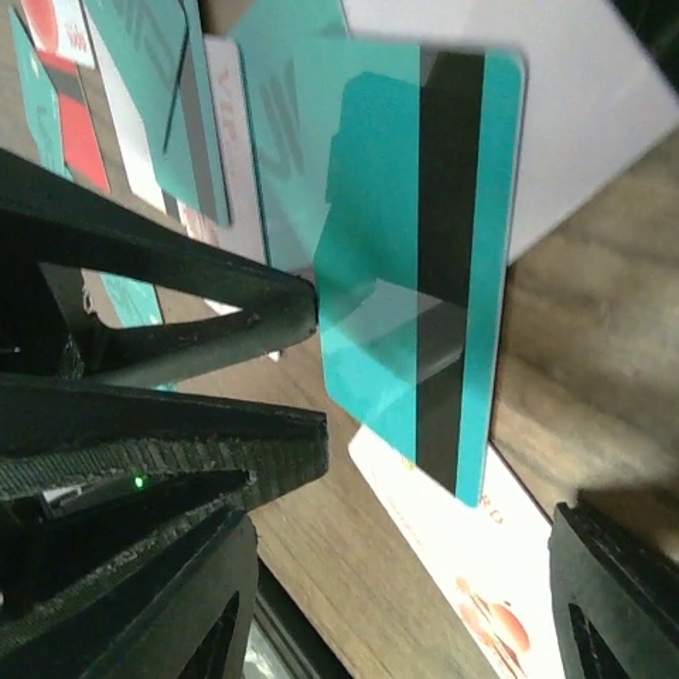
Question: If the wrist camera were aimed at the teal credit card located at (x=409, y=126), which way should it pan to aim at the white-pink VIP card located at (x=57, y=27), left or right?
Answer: left

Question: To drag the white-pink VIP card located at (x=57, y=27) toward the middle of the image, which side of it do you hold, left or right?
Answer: right

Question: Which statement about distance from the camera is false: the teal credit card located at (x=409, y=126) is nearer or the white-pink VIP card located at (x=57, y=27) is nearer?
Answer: the white-pink VIP card is nearer

